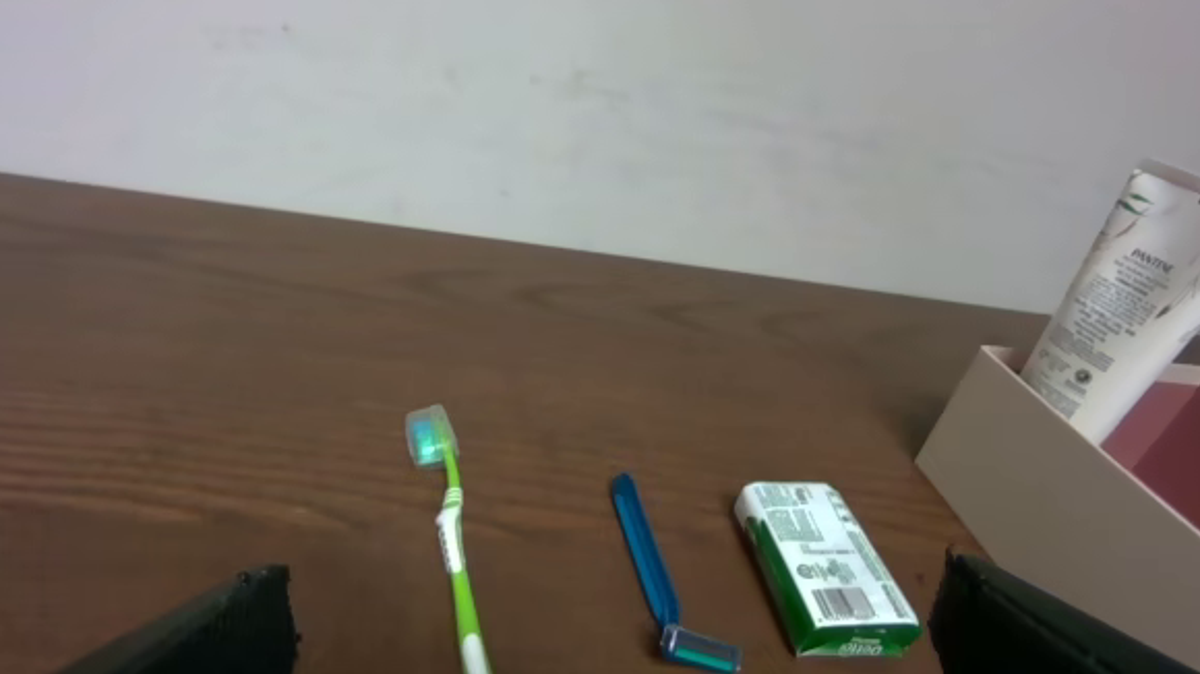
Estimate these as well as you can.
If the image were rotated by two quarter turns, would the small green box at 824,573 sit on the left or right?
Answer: left
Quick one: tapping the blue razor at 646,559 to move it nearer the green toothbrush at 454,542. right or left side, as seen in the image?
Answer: right
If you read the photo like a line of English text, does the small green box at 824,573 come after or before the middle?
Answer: after
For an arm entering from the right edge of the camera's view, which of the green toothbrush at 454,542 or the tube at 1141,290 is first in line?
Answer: the tube
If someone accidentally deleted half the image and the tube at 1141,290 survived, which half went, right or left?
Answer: left
